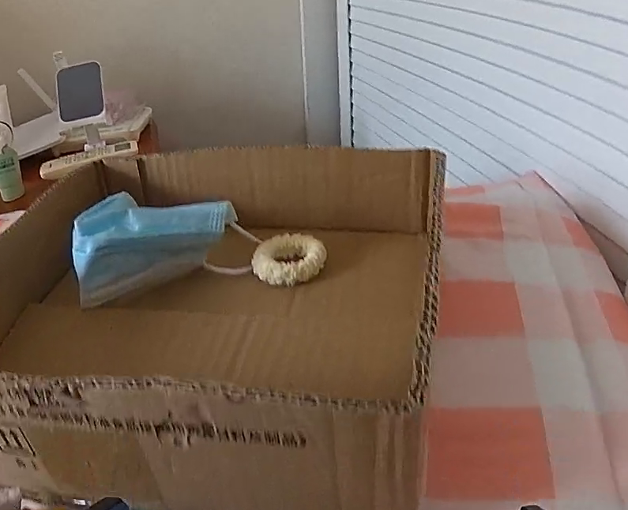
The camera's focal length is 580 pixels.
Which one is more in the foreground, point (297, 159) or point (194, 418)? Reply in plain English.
Point (194, 418) is nearer.
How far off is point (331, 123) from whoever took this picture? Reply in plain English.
It's about 42.6 inches away.
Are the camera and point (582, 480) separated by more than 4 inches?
yep
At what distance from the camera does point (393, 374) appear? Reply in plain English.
Somewhere near 10.9 inches.
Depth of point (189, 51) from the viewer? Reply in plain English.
Around 38.4 inches.
